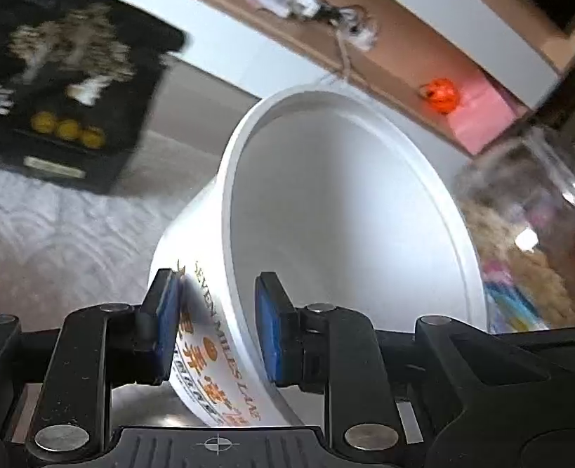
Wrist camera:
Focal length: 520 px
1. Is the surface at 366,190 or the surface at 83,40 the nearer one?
surface at 366,190
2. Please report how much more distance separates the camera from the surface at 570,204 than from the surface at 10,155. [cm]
21.0
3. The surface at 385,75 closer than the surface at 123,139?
No.
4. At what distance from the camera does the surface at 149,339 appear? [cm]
10.1
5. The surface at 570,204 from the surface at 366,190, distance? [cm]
48.2
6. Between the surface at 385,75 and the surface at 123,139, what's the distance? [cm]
187.7
